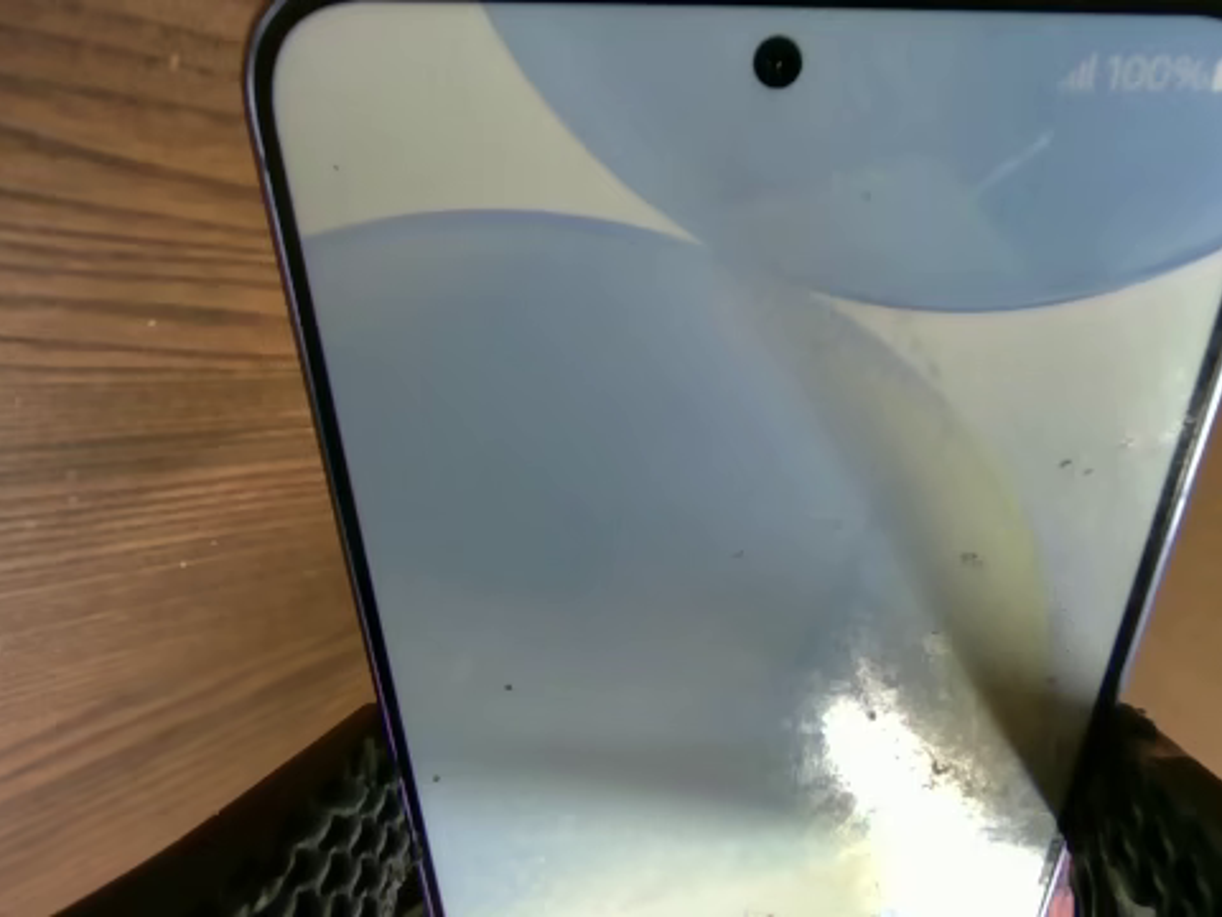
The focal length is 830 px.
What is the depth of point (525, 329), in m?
0.070
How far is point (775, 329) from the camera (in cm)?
6.9
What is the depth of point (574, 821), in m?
0.094
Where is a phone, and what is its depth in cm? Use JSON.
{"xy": [772, 278], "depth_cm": 6.7}
